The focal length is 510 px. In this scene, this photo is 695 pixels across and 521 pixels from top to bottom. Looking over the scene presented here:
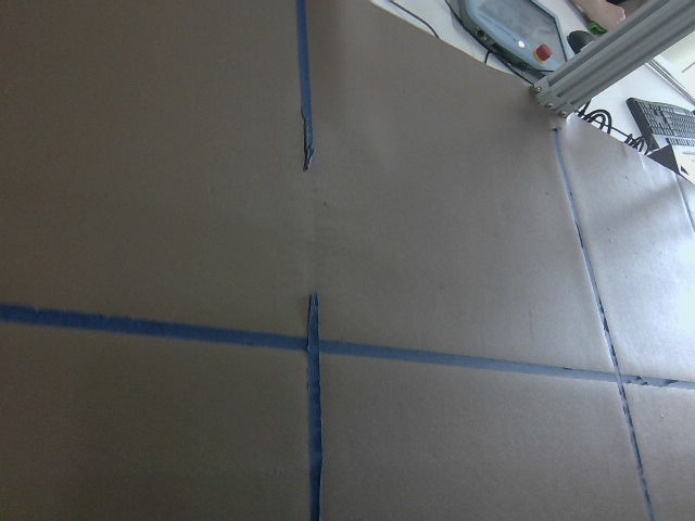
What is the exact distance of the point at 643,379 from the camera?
1.940 feet

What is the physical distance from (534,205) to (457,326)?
0.753ft

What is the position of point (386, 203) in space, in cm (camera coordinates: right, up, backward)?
(3.4, 5.3, -44.5)

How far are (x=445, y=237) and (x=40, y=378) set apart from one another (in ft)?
1.125

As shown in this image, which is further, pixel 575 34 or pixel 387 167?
pixel 575 34

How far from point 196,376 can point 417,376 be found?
0.572 feet

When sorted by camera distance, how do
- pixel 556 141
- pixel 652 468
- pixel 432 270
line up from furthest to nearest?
pixel 556 141, pixel 652 468, pixel 432 270

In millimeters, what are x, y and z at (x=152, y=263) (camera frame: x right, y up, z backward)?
(-118, 0, -305)

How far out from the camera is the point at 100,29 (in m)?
0.345

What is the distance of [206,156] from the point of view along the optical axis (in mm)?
355

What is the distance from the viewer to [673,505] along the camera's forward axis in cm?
53.6

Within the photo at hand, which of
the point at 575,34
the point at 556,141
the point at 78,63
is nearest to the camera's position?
the point at 78,63

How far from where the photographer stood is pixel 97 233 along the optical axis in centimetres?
29.3

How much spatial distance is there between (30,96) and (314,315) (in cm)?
22.3

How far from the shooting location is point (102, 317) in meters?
0.278

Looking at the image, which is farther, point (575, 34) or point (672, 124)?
point (672, 124)

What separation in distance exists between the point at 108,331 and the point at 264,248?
11.7cm

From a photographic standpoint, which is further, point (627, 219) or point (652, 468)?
point (627, 219)

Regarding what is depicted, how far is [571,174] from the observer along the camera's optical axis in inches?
26.64

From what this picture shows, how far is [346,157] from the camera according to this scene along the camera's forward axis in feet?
1.436

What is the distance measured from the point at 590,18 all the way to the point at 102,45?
130.4 cm

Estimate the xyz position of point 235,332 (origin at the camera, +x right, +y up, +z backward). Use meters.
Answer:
(-0.071, -0.044, -0.319)

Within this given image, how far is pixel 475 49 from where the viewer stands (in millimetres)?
868
